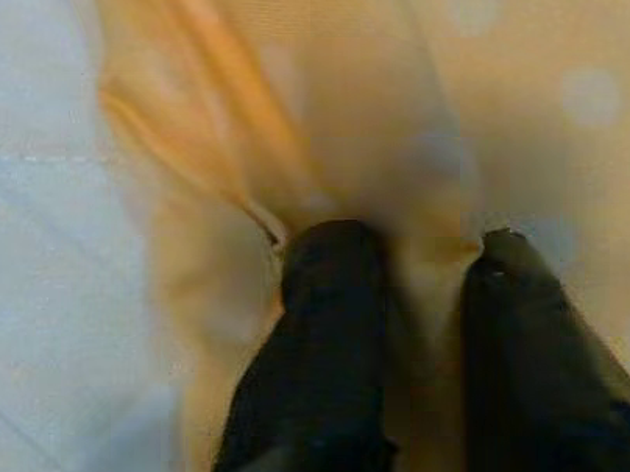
depth of the dotted cloth @ (608, 72)
Answer in m. Roughly is fine. -> 0.09 m
how far away is point (278, 125) from the dotted cloth @ (608, 72)
Answer in m. Roughly is fine. -> 0.05 m
In three-dimensional space, how far apart are point (502, 164) and point (211, 122), in m? Roughly is fine. -> 0.04 m
what depth is point (211, 122) at
Answer in m. Roughly is fine. -> 0.09 m
